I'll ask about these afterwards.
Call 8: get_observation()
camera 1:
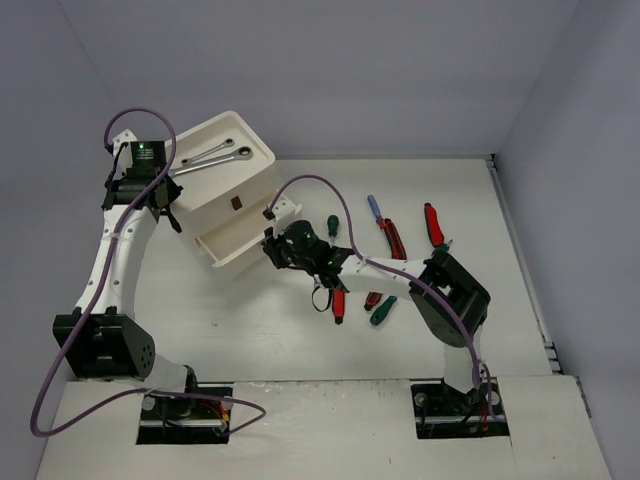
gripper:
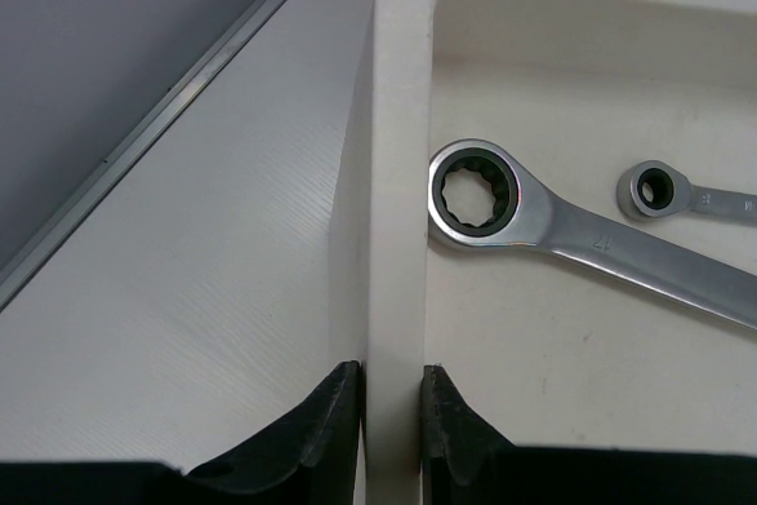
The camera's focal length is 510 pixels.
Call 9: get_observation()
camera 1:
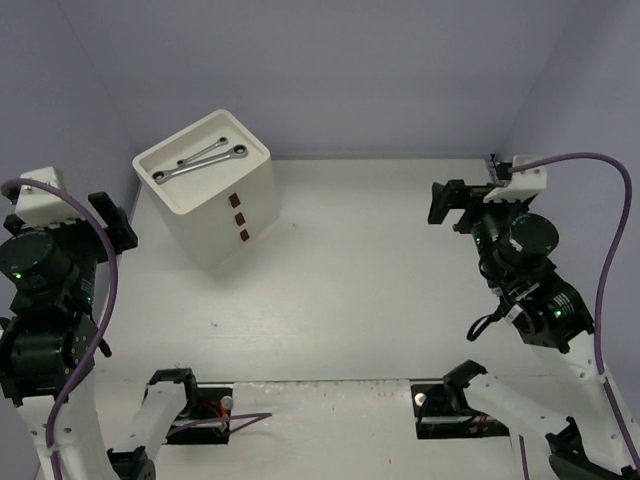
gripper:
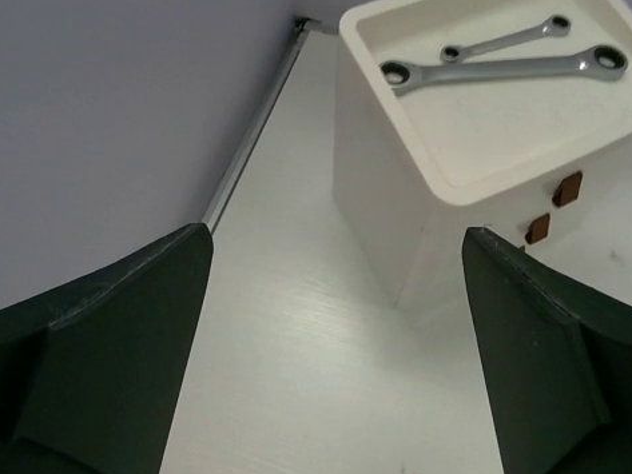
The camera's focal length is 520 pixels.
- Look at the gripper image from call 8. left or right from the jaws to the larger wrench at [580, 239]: Right
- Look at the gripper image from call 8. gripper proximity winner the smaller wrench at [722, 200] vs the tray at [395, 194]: The tray
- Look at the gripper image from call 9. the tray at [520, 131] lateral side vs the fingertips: Right
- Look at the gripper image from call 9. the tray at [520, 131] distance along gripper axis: 0.214 m
